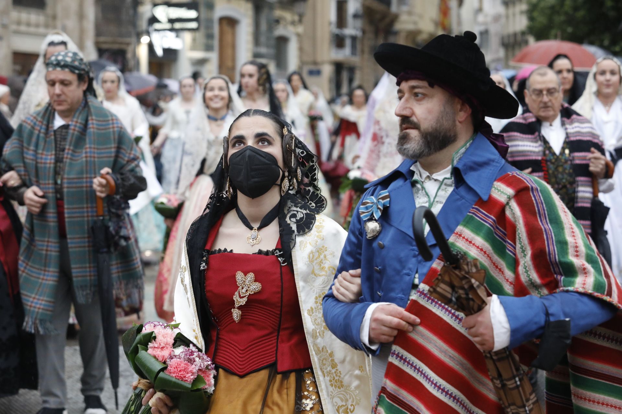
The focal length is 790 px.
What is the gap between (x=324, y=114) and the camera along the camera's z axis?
16266 mm

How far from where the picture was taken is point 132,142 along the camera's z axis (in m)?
5.37

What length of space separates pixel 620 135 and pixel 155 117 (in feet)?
30.4

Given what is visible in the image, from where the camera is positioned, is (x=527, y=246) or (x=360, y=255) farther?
(x=360, y=255)

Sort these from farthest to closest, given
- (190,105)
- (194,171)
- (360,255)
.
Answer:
(190,105), (194,171), (360,255)

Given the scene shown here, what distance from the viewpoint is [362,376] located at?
333 centimetres

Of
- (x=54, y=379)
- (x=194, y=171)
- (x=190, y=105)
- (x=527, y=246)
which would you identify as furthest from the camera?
(x=190, y=105)

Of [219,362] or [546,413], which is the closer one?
[546,413]

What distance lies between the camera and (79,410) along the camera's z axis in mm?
5289

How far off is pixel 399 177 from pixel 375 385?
2.49 ft

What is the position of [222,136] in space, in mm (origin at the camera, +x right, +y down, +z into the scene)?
(-750, -594, 6684)

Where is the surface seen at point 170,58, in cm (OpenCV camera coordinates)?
(-430, -454, 2420)

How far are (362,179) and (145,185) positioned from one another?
2583mm

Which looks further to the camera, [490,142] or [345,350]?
[345,350]

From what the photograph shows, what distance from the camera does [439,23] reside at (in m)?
60.4

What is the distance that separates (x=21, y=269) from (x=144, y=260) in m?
4.81

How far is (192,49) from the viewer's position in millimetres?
25031

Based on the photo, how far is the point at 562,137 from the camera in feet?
17.8

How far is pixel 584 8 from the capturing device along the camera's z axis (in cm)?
1988

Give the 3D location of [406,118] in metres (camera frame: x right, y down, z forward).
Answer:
(0.33, -0.30, 2.71)

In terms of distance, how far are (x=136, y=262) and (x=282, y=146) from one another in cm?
228

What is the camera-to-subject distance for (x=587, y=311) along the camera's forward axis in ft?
7.46

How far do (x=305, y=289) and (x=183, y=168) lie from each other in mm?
3519
